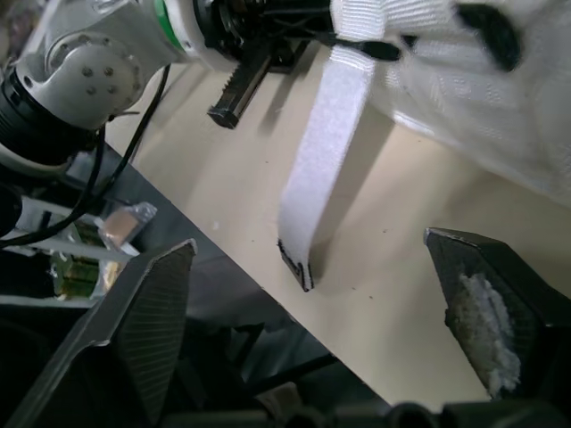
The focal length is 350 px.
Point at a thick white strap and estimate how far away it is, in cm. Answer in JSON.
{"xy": [350, 70], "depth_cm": 12.9}
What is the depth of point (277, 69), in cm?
19.6
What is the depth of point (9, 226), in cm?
26.0
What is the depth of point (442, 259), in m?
0.094
